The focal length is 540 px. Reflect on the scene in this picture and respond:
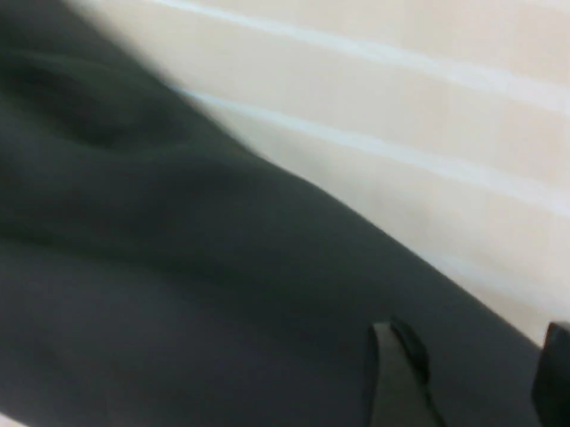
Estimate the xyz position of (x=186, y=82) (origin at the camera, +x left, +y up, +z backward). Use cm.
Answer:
(4.5, 6.1, -25.0)

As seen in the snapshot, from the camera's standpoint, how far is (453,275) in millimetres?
230

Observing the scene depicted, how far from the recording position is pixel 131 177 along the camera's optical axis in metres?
0.241

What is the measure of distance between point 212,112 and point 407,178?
0.092 metres

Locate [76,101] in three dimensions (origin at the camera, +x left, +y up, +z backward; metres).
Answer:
(0.097, 0.052, -0.250)

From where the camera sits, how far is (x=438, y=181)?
230 mm

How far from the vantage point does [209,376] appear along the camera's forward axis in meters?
0.230

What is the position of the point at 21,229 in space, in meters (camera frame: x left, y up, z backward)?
(0.121, -0.007, -0.245)

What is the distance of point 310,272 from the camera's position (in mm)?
232

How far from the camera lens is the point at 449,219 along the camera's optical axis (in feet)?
0.754

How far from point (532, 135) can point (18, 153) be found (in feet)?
0.737

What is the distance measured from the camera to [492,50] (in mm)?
226

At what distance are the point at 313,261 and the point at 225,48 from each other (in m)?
0.104

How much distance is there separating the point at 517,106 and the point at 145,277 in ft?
0.570

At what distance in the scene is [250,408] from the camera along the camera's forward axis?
228 millimetres

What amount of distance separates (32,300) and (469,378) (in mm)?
190

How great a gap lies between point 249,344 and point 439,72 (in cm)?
14.1

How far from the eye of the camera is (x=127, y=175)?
241 millimetres
